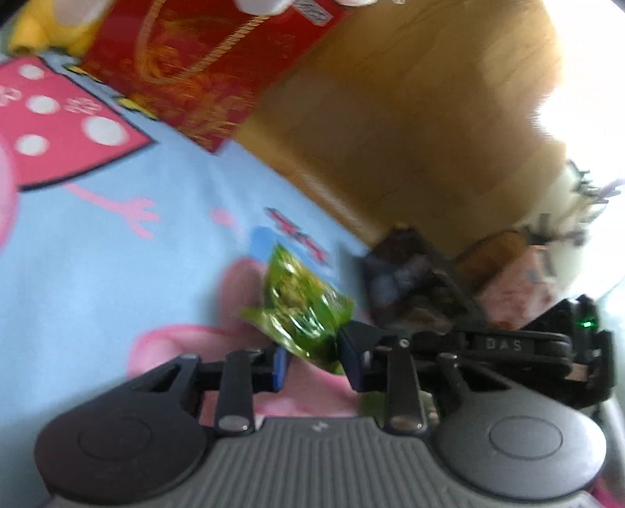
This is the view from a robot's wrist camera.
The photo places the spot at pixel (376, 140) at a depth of 14 inches.
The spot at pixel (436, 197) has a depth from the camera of 16 inches.
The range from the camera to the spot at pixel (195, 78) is 8 inches.
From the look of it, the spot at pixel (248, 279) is 7 inches from the camera.
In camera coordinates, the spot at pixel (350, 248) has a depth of 14 inches.
